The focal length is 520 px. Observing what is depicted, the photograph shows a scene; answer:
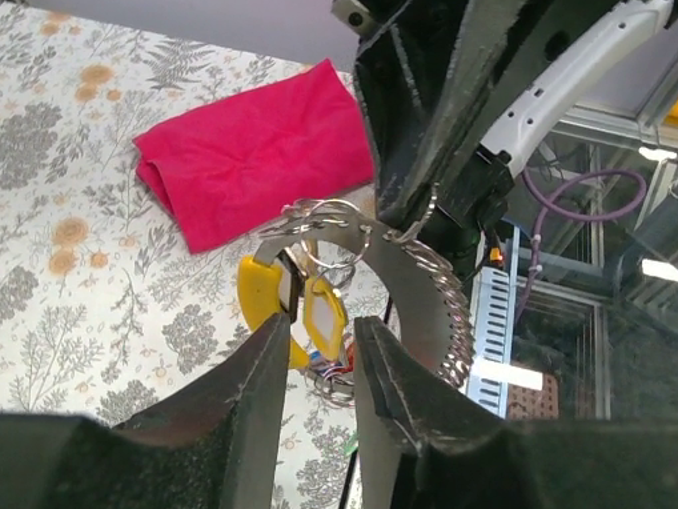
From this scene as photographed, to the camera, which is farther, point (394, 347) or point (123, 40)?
point (123, 40)

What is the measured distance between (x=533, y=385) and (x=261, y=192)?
1.179 ft

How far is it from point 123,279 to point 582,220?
541mm

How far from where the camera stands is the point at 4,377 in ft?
1.58

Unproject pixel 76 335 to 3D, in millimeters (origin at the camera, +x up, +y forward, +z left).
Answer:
(-81, 512, 263)

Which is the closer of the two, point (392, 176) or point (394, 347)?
point (394, 347)

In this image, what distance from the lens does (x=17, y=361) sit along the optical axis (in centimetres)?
49.2

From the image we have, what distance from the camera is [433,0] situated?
18.5 centimetres

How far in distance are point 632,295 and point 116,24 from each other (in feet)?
2.81

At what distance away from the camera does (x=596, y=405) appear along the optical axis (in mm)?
510

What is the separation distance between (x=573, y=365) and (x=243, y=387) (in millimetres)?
521

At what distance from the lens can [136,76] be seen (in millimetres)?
736

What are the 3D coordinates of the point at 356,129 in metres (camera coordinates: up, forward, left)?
(0.161, 0.674, -0.022)

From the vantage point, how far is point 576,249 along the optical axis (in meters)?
0.62

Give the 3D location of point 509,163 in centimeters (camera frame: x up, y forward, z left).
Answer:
(8.4, 48.0, -15.7)

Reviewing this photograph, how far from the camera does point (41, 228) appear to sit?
58.0 centimetres

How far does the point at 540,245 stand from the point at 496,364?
17.1 cm

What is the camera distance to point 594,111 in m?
0.76

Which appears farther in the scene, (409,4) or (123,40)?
(123,40)

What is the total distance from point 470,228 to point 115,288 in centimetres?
37.6

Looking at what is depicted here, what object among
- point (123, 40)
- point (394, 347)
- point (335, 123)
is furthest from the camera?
point (123, 40)

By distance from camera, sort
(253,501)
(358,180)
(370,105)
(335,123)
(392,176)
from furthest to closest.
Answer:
(335,123) > (358,180) > (370,105) > (392,176) > (253,501)

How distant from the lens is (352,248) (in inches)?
6.92
